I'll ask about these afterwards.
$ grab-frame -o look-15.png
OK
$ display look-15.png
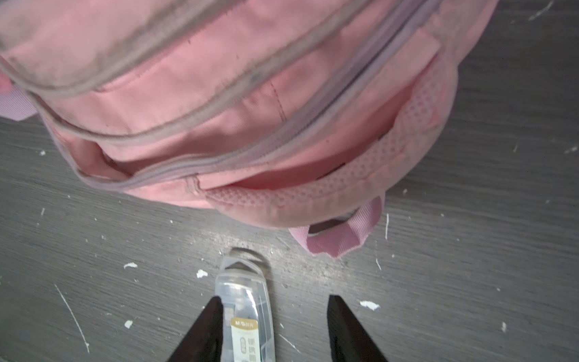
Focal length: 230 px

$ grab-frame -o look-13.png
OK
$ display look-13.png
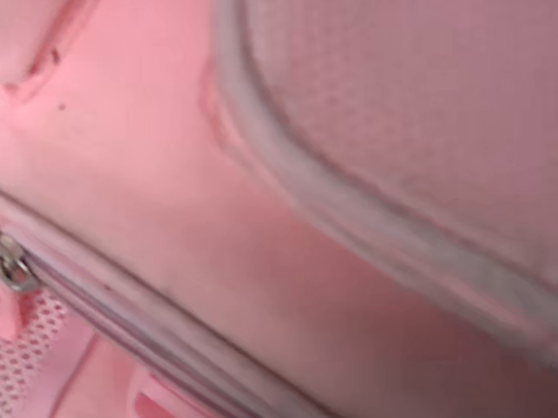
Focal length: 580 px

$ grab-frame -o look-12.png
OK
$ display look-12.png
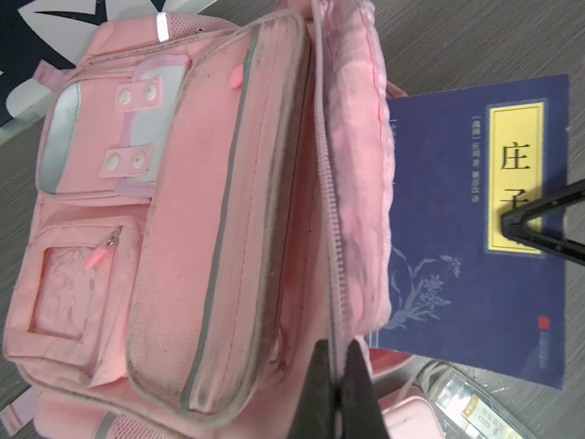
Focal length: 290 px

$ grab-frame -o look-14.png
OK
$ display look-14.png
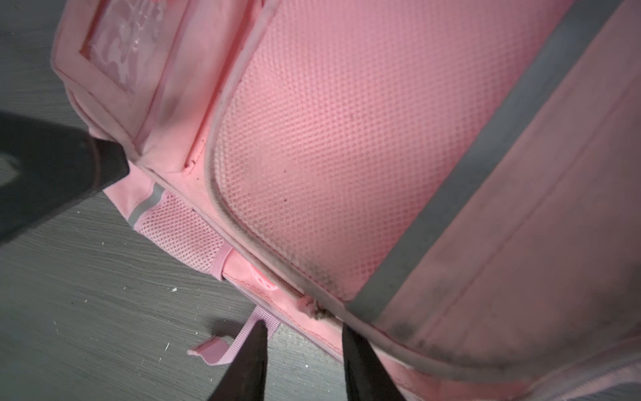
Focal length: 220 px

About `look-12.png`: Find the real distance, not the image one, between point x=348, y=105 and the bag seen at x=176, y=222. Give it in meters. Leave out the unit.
0.149
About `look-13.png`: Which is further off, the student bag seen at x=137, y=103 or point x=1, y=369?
point x=1, y=369
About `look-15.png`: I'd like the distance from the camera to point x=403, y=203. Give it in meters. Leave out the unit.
0.154
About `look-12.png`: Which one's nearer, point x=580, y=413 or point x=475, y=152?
point x=475, y=152
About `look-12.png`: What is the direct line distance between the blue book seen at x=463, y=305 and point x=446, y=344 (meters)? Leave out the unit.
0.028
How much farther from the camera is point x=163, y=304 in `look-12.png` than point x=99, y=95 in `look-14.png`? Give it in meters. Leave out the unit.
0.072
